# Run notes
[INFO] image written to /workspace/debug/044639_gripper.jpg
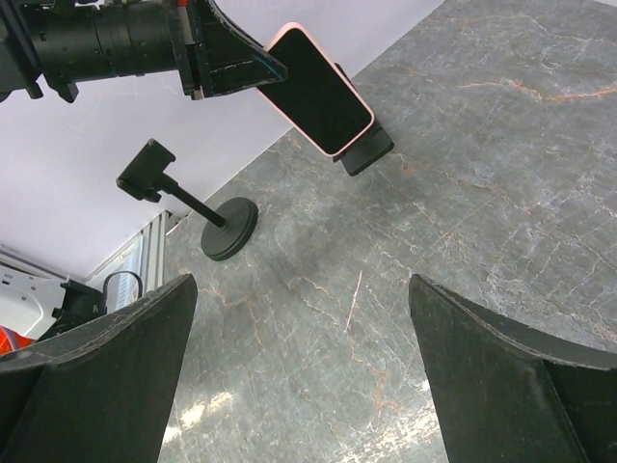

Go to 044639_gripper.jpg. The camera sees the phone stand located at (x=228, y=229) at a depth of 585 millimetres.
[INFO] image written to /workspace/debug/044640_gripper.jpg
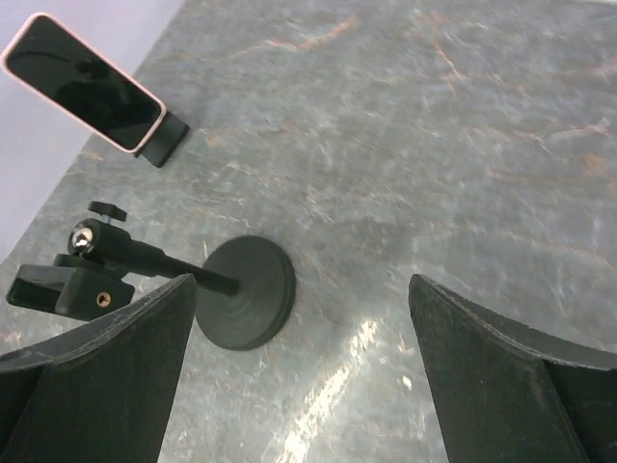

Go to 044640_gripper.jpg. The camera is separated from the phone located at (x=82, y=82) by 408 millimetres.
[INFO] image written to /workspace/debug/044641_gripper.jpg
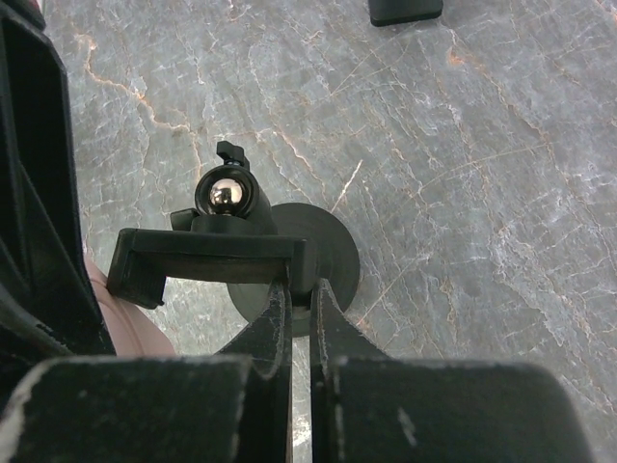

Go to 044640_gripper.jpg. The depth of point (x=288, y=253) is 368 millimetres.
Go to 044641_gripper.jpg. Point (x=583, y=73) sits 333 millimetres from the camera.
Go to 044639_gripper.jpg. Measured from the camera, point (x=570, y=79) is 377 millimetres away.
